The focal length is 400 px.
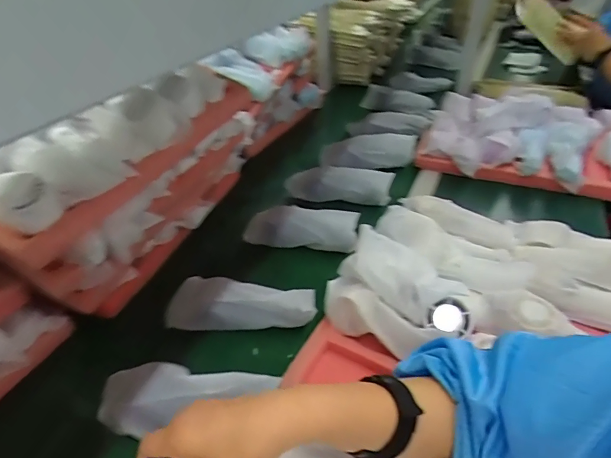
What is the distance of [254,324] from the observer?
0.537 m

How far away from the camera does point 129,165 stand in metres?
0.520

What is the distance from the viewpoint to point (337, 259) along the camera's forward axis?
68.9 cm

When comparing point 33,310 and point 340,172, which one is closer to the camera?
point 33,310

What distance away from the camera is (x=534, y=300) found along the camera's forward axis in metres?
0.477

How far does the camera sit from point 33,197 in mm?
436

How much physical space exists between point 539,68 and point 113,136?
1.566 metres

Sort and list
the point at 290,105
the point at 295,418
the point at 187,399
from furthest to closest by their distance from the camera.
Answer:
the point at 290,105
the point at 187,399
the point at 295,418

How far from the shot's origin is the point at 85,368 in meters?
0.719

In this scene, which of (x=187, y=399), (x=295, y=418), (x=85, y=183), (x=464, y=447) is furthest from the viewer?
(x=85, y=183)

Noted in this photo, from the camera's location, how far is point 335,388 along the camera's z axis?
0.327 m

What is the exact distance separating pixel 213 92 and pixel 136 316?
467 millimetres

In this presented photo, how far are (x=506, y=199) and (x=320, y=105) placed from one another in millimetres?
583

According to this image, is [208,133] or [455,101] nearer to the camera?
[208,133]

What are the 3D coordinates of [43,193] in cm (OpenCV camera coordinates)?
(-29.5, -4.0, 44.7)

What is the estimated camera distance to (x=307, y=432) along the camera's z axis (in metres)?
0.299

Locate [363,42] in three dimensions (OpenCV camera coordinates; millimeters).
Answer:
(176, -564, 1196)

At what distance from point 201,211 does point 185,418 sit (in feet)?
1.563

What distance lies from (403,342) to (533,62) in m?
1.574

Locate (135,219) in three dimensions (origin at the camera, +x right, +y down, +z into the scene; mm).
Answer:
(-232, -13, 541)

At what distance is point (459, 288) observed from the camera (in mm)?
446

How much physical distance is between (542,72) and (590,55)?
0.506 ft

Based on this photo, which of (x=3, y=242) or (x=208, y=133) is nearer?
(x=3, y=242)
